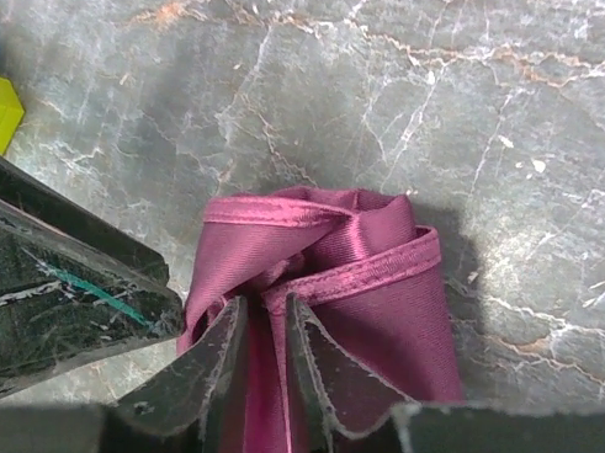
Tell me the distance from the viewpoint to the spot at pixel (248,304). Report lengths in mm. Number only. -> 145
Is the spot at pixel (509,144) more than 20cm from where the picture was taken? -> No
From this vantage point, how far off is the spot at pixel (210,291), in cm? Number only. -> 14.5
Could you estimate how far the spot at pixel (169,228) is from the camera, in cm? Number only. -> 21.7
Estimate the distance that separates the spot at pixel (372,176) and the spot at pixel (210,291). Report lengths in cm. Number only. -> 6.1
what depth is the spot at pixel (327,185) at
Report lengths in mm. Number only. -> 175
